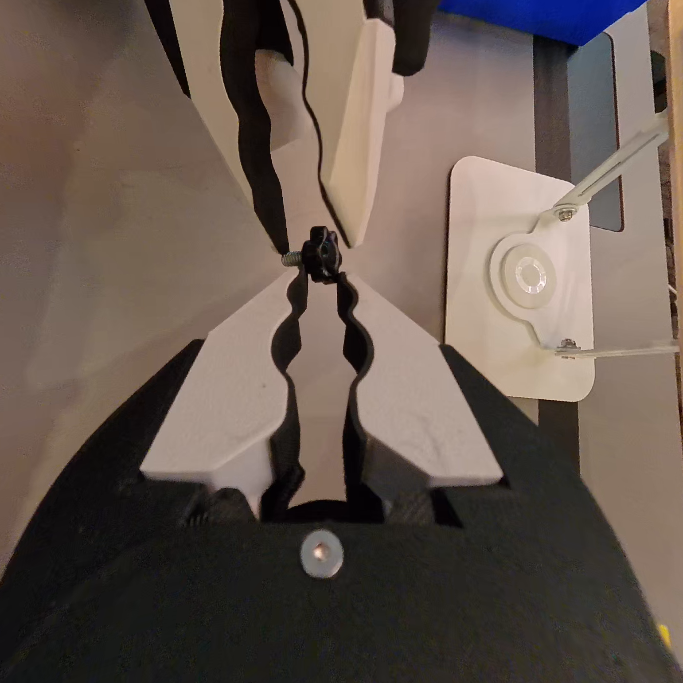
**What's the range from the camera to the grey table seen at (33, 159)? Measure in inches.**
8.8 in

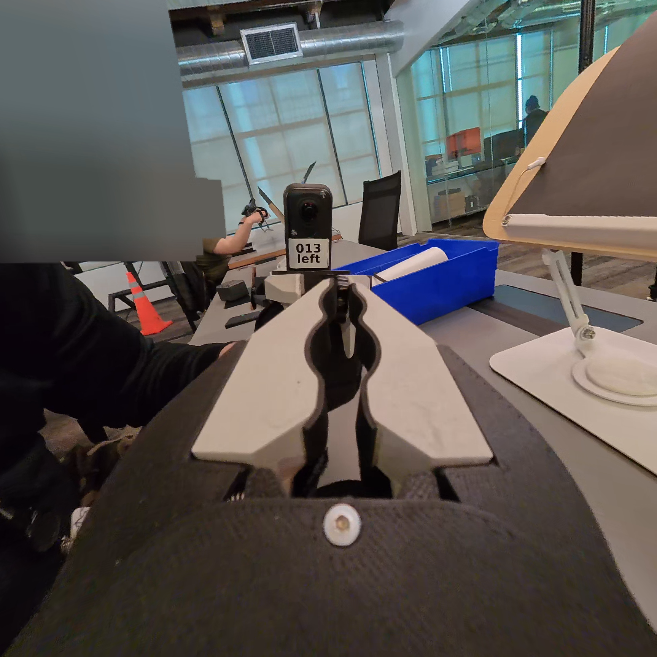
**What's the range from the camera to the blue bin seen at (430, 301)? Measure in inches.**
20.8 in

